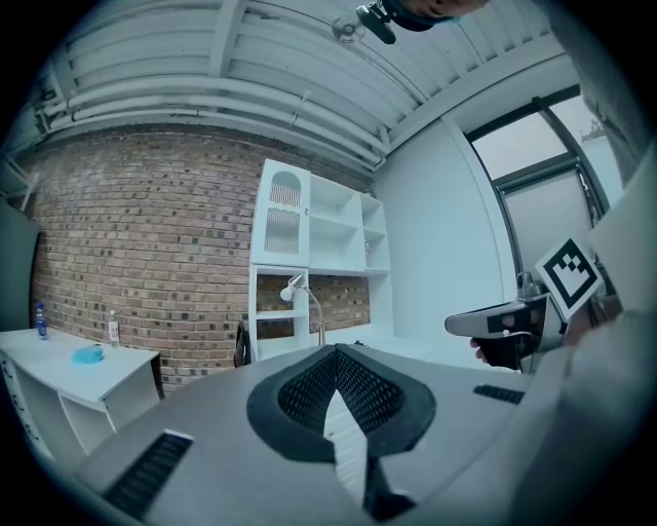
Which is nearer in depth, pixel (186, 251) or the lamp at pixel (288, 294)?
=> lamp at pixel (288, 294)
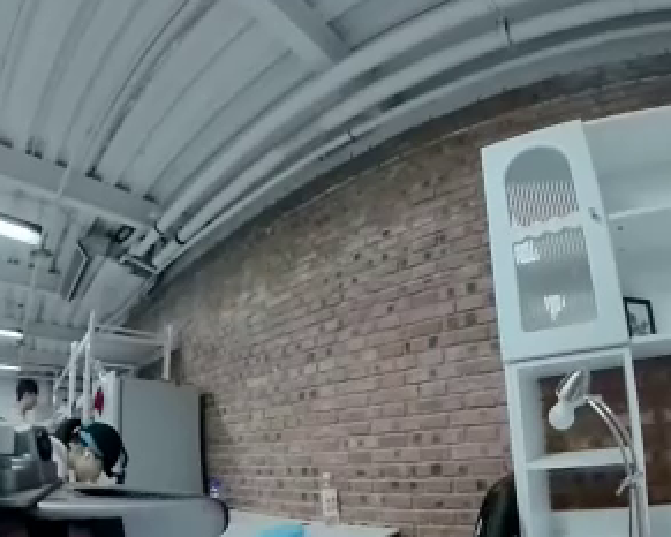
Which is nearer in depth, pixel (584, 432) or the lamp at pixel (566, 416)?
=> lamp at pixel (566, 416)
